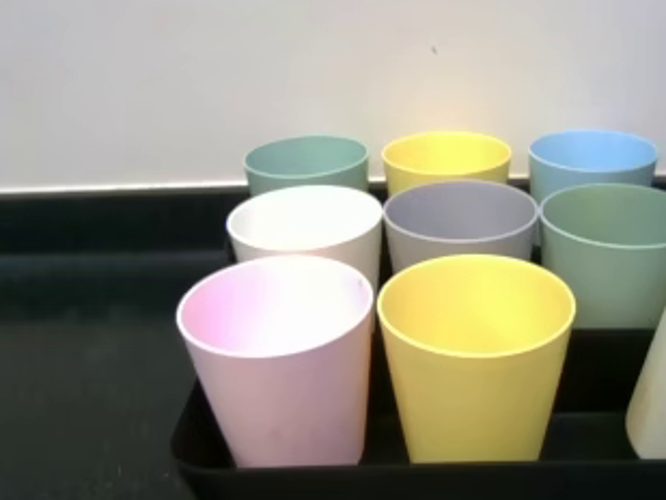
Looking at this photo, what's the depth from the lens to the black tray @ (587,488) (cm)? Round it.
Roughly 29 centimetres
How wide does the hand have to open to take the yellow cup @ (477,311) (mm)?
Roughly 70 millimetres
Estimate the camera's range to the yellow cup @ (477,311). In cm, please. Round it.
Roughly 34 centimetres
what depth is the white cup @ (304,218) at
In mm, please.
Roughly 397 millimetres
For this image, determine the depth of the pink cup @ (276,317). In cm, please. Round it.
Roughly 33 centimetres
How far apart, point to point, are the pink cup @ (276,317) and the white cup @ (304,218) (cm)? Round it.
Roughly 9 centimetres
